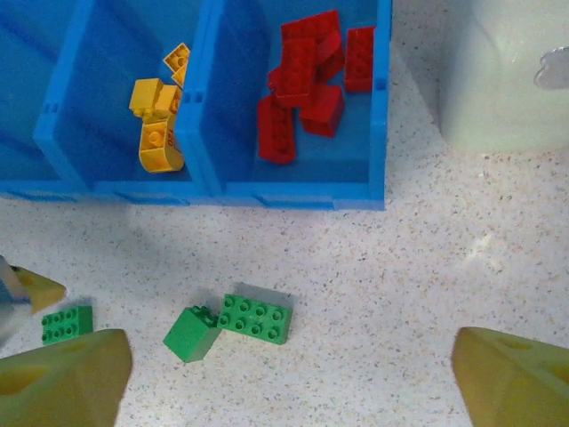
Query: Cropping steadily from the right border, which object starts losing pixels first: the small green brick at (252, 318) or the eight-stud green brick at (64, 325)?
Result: the small green brick
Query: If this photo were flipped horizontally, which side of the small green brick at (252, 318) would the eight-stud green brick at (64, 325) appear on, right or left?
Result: right
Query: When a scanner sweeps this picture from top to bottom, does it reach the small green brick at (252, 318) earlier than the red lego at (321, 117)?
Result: no
